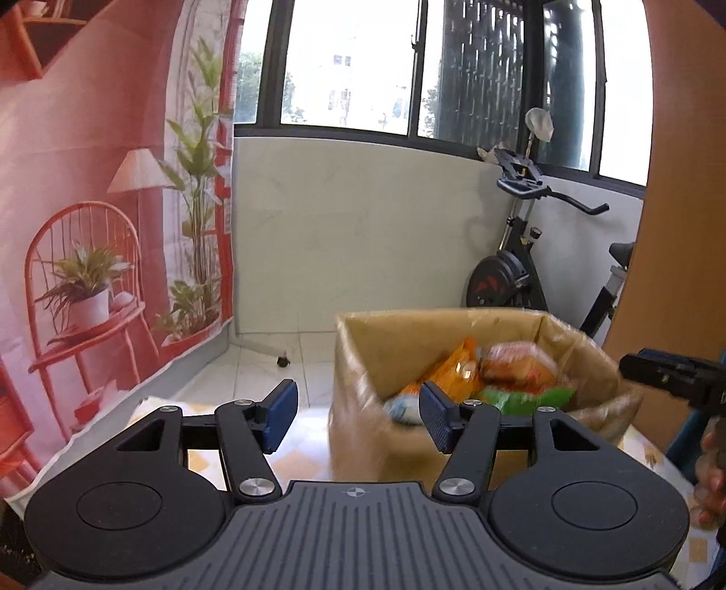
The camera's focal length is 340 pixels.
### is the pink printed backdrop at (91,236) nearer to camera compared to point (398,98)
yes

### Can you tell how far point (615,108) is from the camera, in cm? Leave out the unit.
108.8

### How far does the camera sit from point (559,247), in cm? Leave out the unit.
145.5

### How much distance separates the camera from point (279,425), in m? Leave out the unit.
0.107

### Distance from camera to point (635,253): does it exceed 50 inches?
no

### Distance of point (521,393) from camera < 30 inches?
yes

